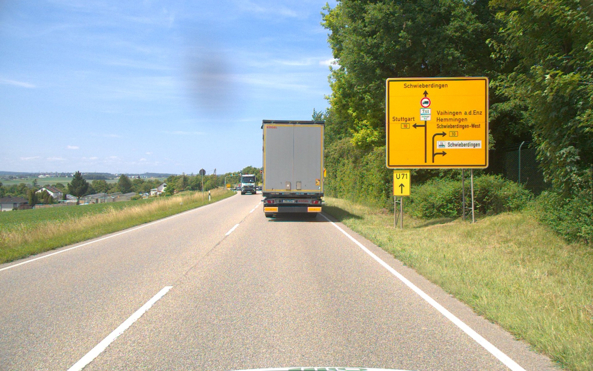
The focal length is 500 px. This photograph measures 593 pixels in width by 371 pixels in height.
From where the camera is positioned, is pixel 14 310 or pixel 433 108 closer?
pixel 14 310

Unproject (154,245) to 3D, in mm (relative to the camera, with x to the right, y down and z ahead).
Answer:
(-3796, 1566, 12931)

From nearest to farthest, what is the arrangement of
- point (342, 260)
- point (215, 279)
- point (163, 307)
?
point (163, 307) → point (215, 279) → point (342, 260)

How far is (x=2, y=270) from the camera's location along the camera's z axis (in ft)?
31.9

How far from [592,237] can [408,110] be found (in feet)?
26.2

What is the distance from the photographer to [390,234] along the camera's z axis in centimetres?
1439

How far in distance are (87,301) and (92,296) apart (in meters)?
0.21

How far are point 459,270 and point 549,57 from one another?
568 centimetres

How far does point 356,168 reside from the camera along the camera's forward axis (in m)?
38.6

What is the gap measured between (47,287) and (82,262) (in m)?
2.62

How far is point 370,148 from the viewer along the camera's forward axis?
3669cm

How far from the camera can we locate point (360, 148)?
121ft

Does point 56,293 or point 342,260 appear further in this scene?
point 342,260

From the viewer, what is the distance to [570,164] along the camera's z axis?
38.9ft

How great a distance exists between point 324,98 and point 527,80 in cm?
2671

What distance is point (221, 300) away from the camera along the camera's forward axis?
666 centimetres

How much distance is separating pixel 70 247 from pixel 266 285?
804cm

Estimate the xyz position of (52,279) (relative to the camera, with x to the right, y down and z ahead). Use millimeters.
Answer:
(-4297, 1581, 8591)

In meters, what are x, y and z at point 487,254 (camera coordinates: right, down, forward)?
(3.83, 1.41, 10.25)

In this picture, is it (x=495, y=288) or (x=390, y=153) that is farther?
(x=390, y=153)

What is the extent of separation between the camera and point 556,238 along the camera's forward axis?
1213cm

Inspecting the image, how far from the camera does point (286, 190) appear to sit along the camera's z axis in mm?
19806

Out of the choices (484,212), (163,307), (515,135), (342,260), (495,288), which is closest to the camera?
(163,307)
